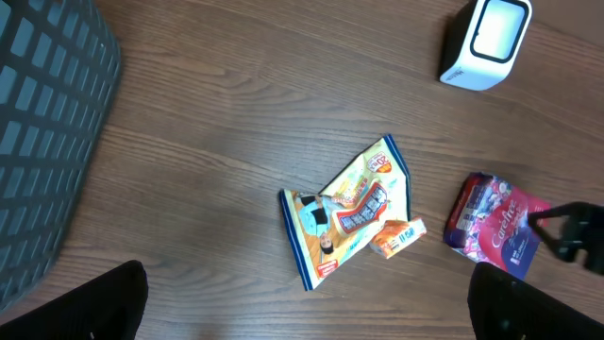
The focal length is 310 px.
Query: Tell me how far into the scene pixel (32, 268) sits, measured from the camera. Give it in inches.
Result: 13.6 inches
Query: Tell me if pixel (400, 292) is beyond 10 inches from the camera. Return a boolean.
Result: true
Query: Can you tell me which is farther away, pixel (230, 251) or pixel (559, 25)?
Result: pixel (559, 25)
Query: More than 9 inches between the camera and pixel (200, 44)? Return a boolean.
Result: true
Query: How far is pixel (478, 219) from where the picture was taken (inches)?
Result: 17.7 inches
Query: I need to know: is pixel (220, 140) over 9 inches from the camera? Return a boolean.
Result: true
